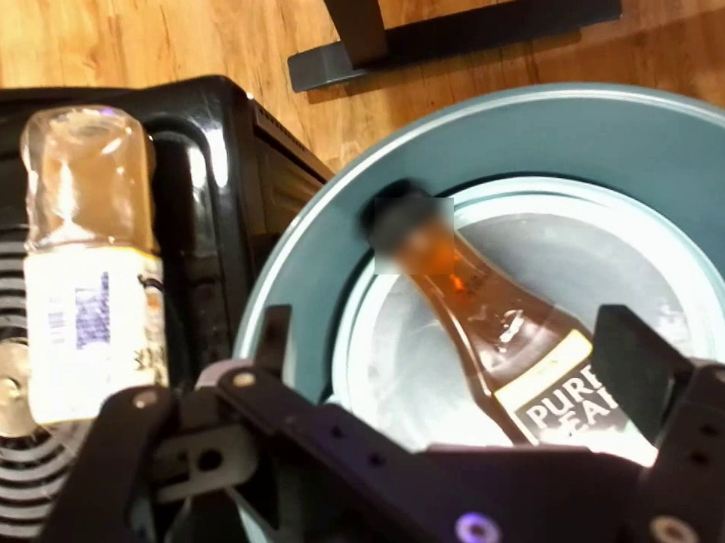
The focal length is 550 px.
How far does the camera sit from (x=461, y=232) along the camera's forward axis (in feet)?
1.024

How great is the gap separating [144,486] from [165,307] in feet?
0.864

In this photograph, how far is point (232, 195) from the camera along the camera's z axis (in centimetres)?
32.9

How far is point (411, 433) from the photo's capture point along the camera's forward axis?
1.089 feet

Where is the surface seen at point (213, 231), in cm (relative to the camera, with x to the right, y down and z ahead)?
(-9.0, -2.4, 33.1)

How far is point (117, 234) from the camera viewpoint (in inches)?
11.18

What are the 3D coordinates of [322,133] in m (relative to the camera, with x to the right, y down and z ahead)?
(-0.090, -0.305, 1.220)

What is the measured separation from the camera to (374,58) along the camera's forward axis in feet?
3.602

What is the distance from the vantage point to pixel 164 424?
99 millimetres

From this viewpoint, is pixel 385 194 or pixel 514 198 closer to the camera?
pixel 385 194

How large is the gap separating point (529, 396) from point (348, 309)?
10.9 cm

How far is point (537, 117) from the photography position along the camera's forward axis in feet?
0.836

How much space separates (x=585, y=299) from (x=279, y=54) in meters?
1.089

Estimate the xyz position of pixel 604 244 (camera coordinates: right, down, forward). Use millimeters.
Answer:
(134, -15, 311)

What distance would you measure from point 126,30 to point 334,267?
4.122 feet

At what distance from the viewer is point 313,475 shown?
89 millimetres

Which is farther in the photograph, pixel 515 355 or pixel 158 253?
pixel 158 253

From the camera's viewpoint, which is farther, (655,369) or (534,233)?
(534,233)

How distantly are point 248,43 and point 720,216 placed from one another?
1170 mm

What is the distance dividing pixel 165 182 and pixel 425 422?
0.706 feet

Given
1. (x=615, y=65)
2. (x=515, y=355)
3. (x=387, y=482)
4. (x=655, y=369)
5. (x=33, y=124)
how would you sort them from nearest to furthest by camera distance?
(x=387, y=482), (x=655, y=369), (x=515, y=355), (x=33, y=124), (x=615, y=65)

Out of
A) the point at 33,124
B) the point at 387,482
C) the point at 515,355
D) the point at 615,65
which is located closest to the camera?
the point at 387,482

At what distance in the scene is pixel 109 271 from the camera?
27.5 centimetres
